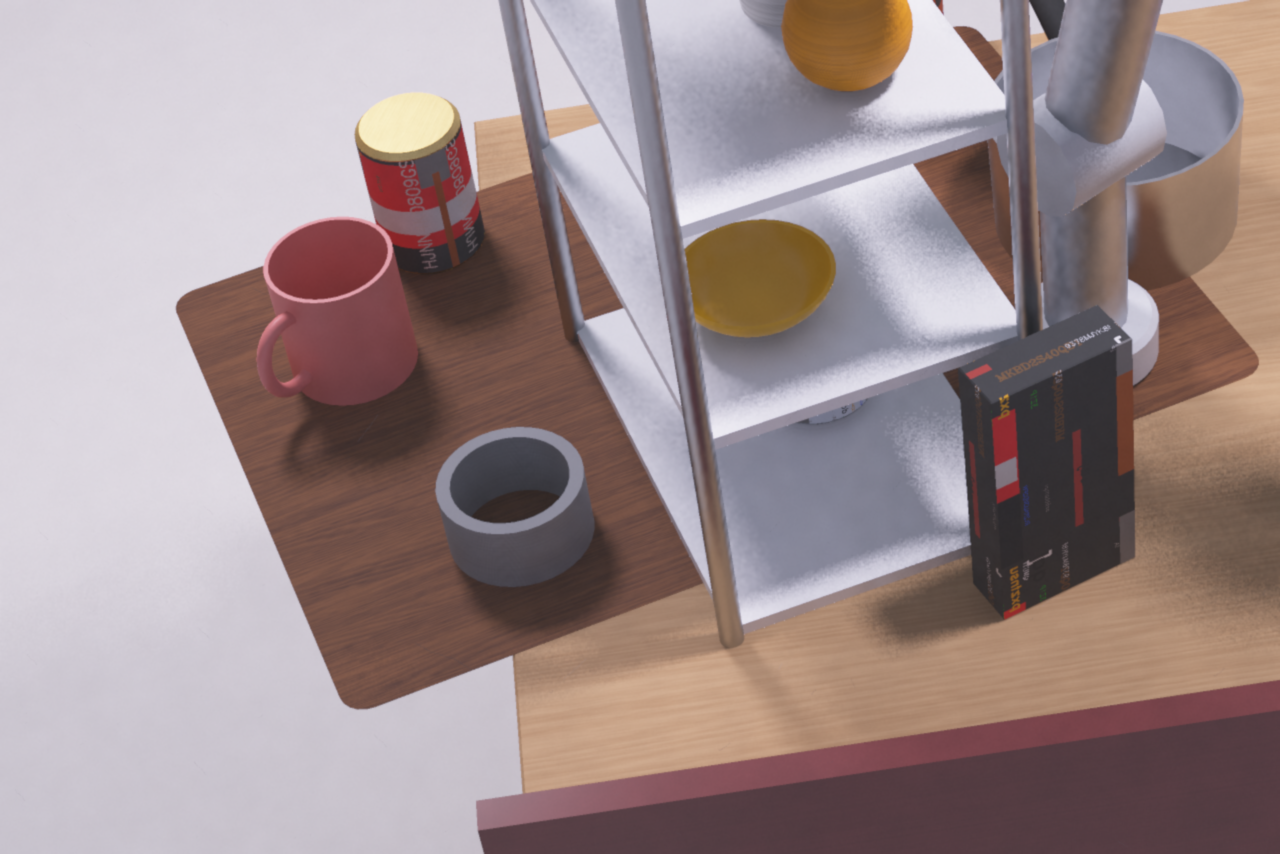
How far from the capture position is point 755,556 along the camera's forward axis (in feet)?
5.847

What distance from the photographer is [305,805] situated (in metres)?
2.497

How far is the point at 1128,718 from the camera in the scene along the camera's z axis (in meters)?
1.497

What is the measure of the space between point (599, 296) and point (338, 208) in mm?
1144

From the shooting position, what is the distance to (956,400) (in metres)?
1.858

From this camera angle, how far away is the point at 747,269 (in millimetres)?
1728

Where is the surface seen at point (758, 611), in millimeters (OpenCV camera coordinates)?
(72, 112, 1749)

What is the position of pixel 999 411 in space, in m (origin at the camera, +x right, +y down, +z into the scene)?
(0.201, -0.009, 1.613)

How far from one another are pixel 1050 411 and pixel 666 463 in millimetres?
308

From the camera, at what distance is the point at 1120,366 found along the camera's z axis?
1.638 m

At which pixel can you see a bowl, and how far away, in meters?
(758,276), 1.723 meters

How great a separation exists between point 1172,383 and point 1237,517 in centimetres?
12.5

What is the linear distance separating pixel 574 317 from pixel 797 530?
9.81 inches

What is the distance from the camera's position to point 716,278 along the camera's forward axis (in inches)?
67.85

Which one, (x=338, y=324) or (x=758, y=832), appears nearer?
(x=758, y=832)

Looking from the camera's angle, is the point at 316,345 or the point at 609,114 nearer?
the point at 609,114

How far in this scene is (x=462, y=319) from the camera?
1991 millimetres
